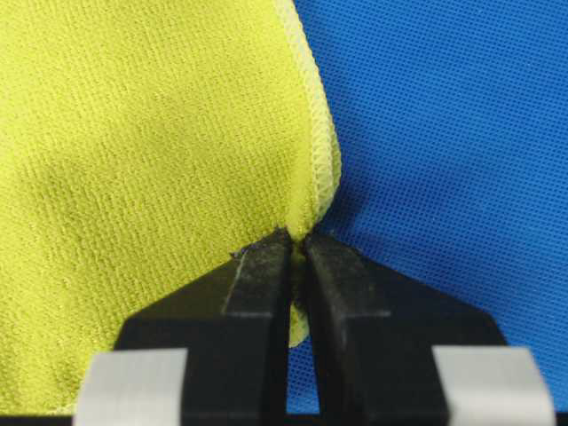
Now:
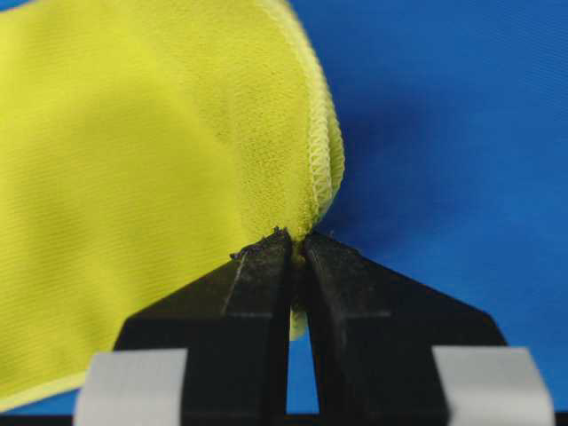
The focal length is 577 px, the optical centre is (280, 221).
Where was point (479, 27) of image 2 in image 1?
out of view
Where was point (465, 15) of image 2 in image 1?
out of view
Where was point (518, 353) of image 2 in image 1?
on the gripper
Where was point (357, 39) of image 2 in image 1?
out of view
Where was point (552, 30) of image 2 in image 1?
out of view
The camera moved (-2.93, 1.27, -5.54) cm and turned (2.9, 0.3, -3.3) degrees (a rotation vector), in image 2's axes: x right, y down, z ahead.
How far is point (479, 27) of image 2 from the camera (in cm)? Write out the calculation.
Same point in image 1: out of view, so can't triangulate
Depth by eye ≈ 25.5 cm
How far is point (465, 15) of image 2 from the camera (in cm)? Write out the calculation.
Same point in image 1: out of view, so can't triangulate
Depth by eye ≈ 25.5 cm
